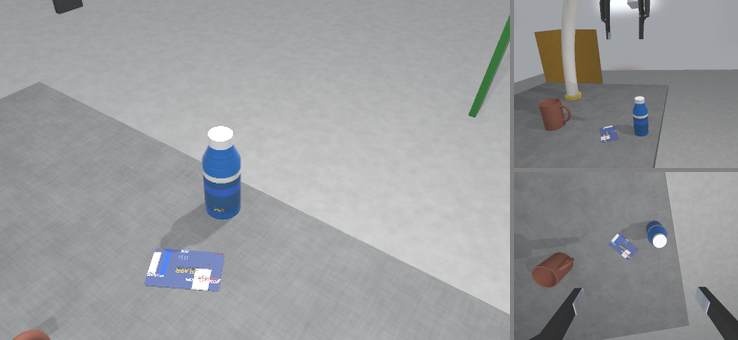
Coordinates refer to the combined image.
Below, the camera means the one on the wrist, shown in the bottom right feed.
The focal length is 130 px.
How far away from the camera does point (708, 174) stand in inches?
39.95

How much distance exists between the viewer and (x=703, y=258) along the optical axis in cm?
128.8

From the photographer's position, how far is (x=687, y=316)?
20.70 inches

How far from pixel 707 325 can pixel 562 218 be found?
216.1 centimetres

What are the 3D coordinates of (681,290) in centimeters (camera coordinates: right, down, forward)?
(21.3, 13.4, 47.3)

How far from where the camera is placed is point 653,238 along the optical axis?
0.280m

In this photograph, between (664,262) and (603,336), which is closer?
(664,262)

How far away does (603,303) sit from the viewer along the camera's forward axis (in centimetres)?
53.3

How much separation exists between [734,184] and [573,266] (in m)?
1.334

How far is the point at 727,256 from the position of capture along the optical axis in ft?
4.131

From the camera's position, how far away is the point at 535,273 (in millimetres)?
390

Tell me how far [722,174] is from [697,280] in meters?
0.986

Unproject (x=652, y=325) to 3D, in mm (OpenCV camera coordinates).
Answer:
(125, 328, 568)

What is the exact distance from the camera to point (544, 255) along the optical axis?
46.1 centimetres

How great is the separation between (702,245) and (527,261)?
1.347 metres
